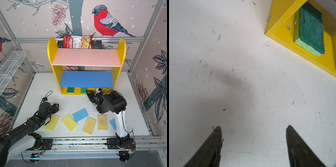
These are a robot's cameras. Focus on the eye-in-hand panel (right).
### Left or right: where is the dark green sponge located at (310,28) relative to the jaws? Tell me briefly.
Easy: right.

### In the gripper frame, how far must I translate up or down so I'm aligned with the dark green sponge located at (310,28) (cm)? Tell me briefly.
Estimate: 5.8 centimeters up.

### How far in the gripper's pointing direction does the dark green sponge located at (310,28) lie beyond the fingertips (cm)? Tell me briefly.
Close to 17.1 centimeters.

